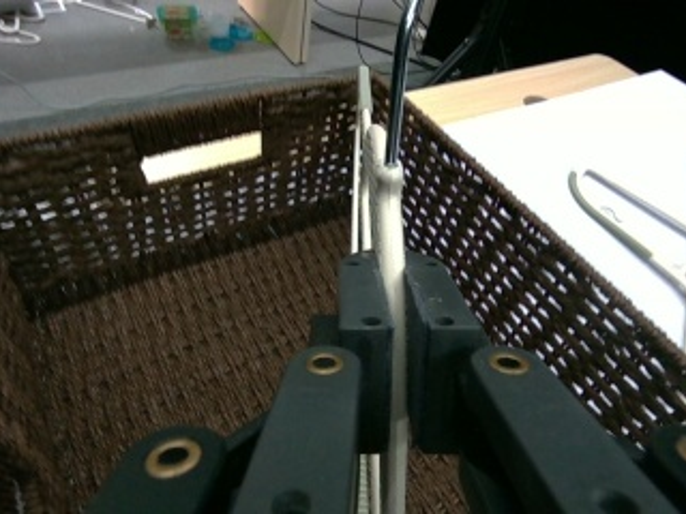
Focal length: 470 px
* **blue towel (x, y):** blue towel not visible
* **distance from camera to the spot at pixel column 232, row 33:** 194.0 cm
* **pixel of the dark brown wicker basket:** column 56, row 215
